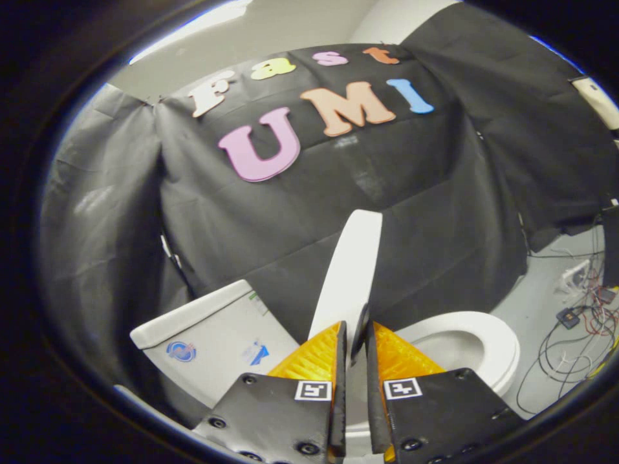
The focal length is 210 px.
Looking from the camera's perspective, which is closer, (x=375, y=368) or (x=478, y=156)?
(x=375, y=368)

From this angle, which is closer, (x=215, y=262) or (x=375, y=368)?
(x=375, y=368)

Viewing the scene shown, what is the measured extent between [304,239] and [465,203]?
67.9cm

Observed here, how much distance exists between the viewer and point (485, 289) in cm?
65.7

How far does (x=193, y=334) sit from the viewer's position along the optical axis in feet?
0.869

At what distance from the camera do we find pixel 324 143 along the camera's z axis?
0.729m

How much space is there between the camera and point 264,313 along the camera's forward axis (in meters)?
0.502

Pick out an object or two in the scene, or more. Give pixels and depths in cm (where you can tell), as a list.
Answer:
- white seat [486, 342]
- pale wall [248, 37]
- lid [351, 270]
- white tank [215, 349]: 28.2 cm
- floor [528, 309]: 43.6 cm

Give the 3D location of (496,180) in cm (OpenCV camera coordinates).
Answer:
(86.5, -30.6, 69.0)

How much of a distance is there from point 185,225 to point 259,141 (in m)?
0.453

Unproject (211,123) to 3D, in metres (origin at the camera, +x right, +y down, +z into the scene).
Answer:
(-0.478, -0.558, 0.769)

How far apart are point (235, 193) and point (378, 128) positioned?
616mm

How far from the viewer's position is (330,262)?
0.706 meters

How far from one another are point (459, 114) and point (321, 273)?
42.84 inches

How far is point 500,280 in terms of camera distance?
25.58 inches

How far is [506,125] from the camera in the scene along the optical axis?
575 mm

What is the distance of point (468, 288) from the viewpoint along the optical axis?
66.7 cm

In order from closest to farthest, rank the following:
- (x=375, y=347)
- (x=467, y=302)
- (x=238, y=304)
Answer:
1. (x=375, y=347)
2. (x=238, y=304)
3. (x=467, y=302)
